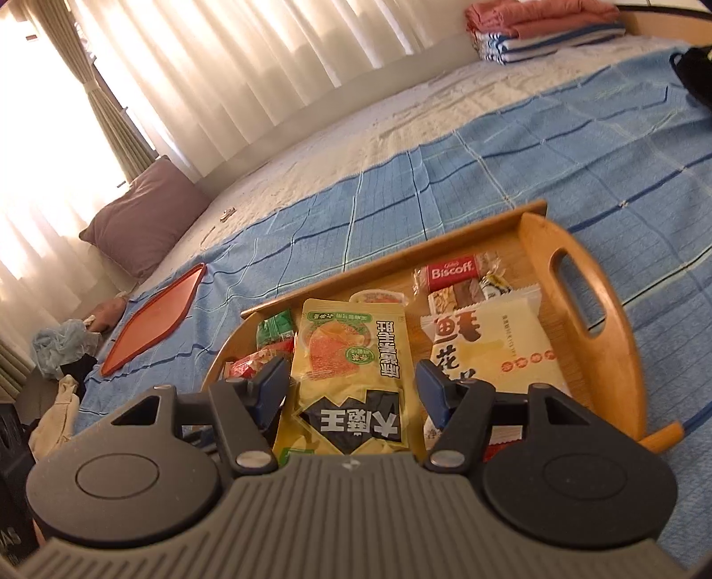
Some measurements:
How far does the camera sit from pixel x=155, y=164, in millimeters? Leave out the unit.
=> 1365
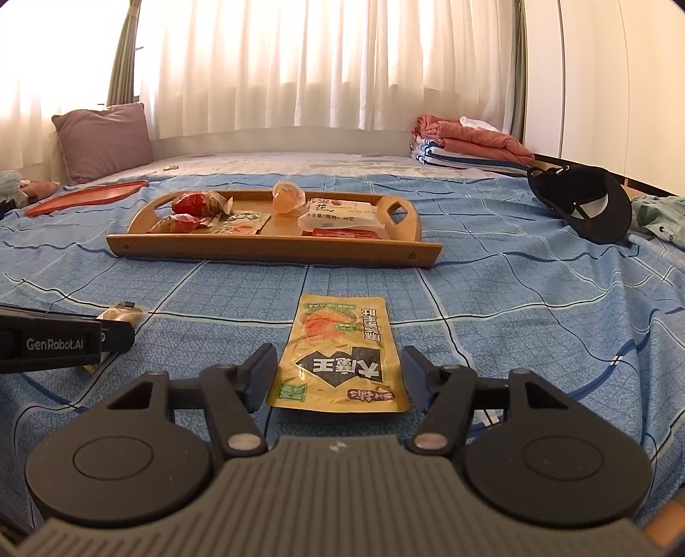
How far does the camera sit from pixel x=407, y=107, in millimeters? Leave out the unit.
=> 1553
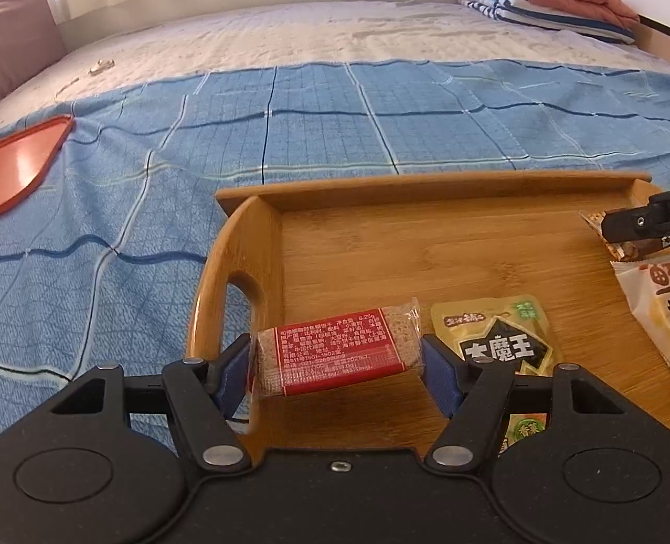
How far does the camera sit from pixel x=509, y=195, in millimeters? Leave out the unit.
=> 262
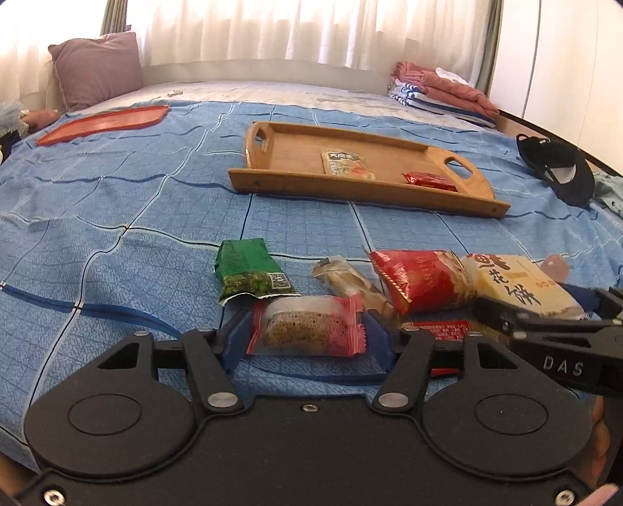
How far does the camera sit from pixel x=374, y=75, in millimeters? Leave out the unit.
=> 1488
